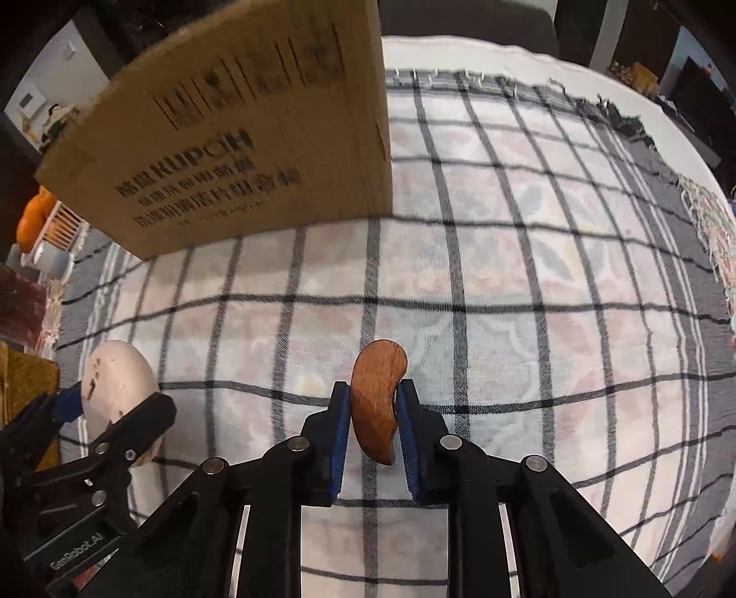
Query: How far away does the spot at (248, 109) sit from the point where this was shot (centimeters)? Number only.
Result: 8.8
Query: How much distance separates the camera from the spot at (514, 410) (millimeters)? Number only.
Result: 141
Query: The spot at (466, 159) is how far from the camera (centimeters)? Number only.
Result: 19.4
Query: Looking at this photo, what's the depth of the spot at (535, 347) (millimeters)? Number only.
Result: 149
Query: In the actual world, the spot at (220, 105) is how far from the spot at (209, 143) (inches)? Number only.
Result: 1.0
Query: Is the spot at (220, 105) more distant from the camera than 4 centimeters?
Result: Yes
